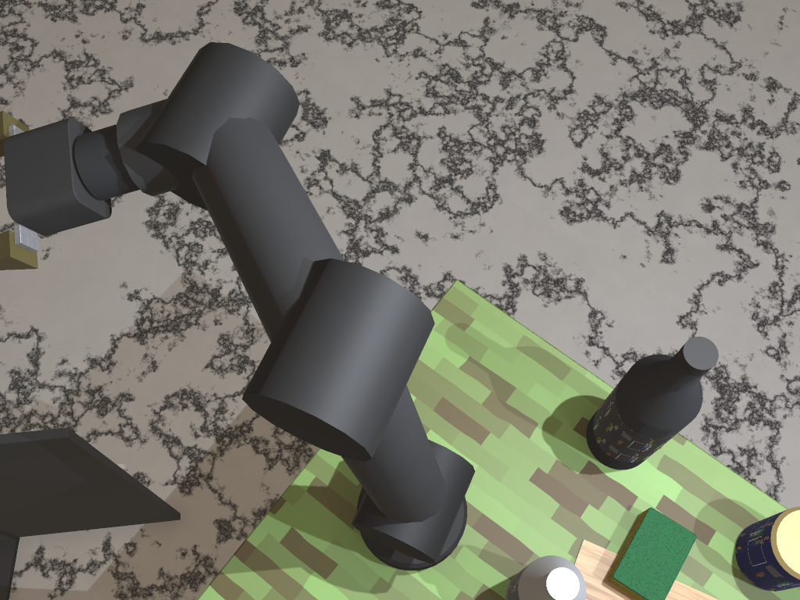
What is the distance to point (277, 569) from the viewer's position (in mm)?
1001

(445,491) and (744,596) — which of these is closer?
(445,491)

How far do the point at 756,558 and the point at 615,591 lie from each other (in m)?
0.151

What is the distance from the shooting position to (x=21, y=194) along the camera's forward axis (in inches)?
28.55

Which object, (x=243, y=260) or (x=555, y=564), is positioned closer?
(x=243, y=260)

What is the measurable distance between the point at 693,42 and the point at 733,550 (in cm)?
174.7

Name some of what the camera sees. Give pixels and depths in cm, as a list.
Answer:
- sponge (651,556): 97.8 cm

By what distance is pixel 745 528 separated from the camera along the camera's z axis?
101.6 centimetres

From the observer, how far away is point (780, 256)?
218.8 centimetres

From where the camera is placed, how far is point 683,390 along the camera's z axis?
0.829 metres

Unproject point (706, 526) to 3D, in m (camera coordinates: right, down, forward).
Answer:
(0.342, 0.252, 1.024)

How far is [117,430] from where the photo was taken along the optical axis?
6.603 ft

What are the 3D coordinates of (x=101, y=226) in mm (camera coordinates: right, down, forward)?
(-715, -175, 2199)

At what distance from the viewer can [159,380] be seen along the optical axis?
6.747 ft

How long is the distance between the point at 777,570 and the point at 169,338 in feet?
4.897

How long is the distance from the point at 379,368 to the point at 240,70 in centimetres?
27.4

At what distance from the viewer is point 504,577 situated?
1.001 metres

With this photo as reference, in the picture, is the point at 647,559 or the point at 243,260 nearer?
the point at 243,260
